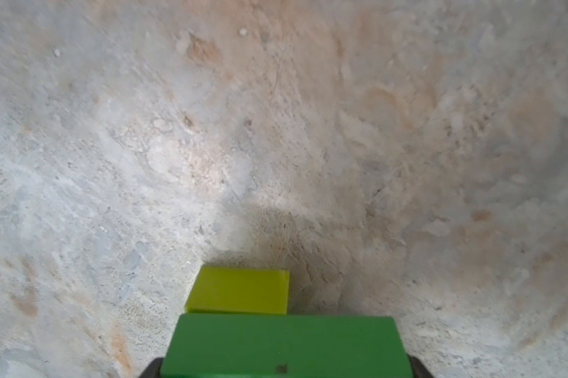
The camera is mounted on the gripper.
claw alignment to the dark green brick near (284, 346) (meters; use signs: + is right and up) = 0.001, 0.017
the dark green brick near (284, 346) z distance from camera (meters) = 0.083
